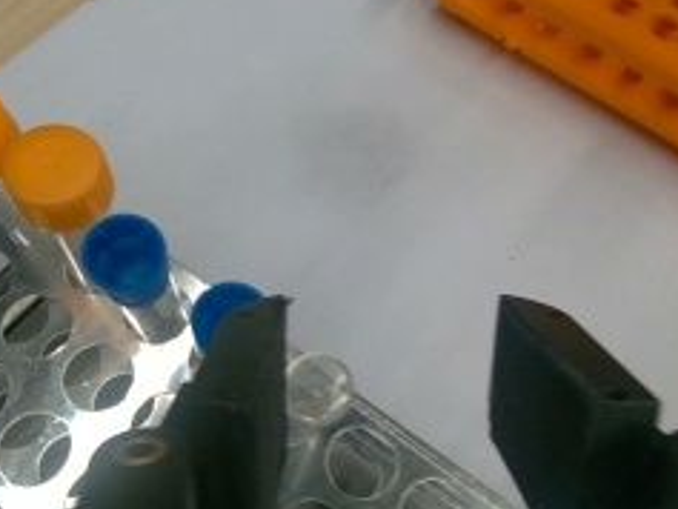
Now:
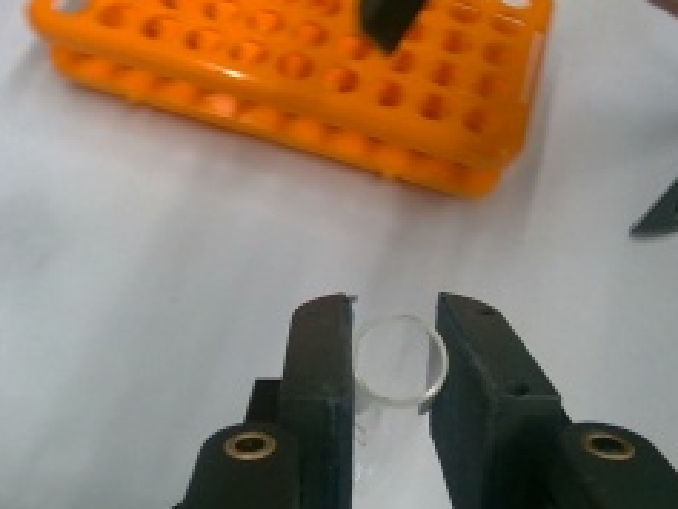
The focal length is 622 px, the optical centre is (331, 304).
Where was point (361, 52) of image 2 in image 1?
out of view
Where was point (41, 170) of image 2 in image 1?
[397, 89]
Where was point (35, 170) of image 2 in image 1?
[391, 88]
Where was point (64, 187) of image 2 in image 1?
[416, 112]
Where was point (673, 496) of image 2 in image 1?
on the gripper
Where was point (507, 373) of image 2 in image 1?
on the gripper
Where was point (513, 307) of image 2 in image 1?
out of view
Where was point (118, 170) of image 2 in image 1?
[471, 110]
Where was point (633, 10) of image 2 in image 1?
out of view
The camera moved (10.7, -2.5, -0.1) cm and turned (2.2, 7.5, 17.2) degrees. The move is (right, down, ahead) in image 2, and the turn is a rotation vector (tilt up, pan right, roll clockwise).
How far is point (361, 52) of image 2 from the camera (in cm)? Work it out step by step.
Match in image 1: out of view, so can't triangulate
Estimated depth ~ 30.1 cm
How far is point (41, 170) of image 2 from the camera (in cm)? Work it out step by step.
Match in image 1: (397, 89)
Lens distortion: small
Without the rotation = (397, 89) rotated by (-2.2, -7.5, -17.2) degrees = (254, 117)
Disparity in x = 254 - 41 = 213 px
Pixels from centre = 254 - 331 = -77 px
Depth = (focal length * move right - pixels from centre * move ahead) / disparity = (622 * 10.7 - (-77) * (-0.1)) / 213 = (6655.4 - 7.7) / 213 = 6647.7 / 213 = 31.2 cm
